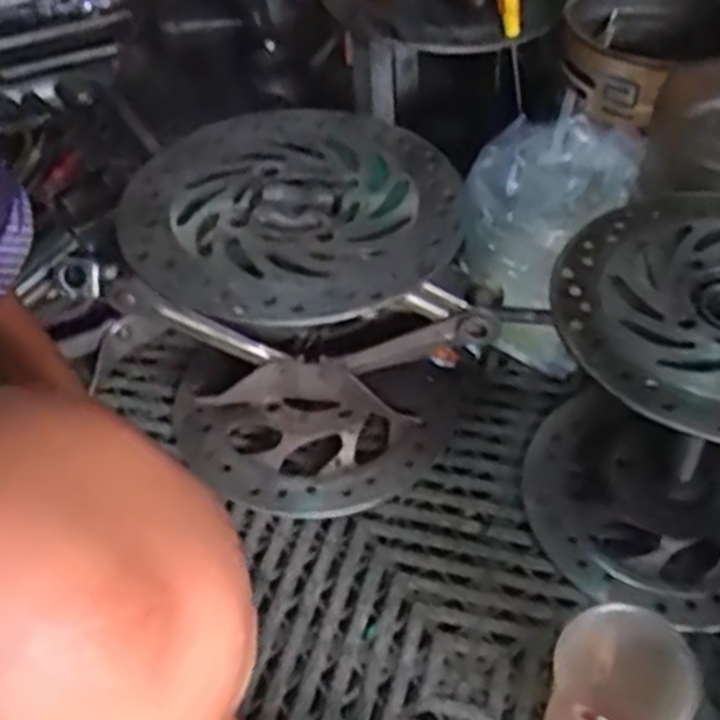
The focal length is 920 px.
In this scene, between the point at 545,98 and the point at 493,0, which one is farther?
the point at 545,98

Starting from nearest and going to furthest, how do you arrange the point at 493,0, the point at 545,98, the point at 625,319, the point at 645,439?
the point at 625,319
the point at 645,439
the point at 493,0
the point at 545,98

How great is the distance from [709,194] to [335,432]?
319mm

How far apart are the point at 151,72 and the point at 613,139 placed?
1.818 feet

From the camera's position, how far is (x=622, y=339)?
51.4 centimetres

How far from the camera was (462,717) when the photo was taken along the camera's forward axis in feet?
1.815

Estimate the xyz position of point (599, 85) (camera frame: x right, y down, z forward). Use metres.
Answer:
(0.189, -0.216, 0.712)

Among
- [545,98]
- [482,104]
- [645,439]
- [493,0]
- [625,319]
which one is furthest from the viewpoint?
[482,104]

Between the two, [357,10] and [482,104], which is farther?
[482,104]

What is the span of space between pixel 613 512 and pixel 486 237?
224 mm

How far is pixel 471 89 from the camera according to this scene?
105.8cm

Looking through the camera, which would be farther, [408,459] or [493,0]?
[493,0]

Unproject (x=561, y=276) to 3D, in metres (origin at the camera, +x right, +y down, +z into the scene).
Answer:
(0.123, -0.051, 0.550)

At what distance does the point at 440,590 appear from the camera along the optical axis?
616 millimetres

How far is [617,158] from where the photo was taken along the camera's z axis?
69.2cm

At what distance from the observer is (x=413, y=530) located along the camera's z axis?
65.1 centimetres

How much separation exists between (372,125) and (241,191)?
0.126 meters

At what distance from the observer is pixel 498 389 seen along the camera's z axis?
748mm

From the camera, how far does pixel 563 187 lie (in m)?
0.684

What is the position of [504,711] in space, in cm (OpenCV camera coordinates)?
(8.9, 21.8, 55.8)

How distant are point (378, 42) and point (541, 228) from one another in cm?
23.2

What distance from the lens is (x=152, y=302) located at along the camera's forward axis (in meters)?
0.663

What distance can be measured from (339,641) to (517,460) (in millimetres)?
193
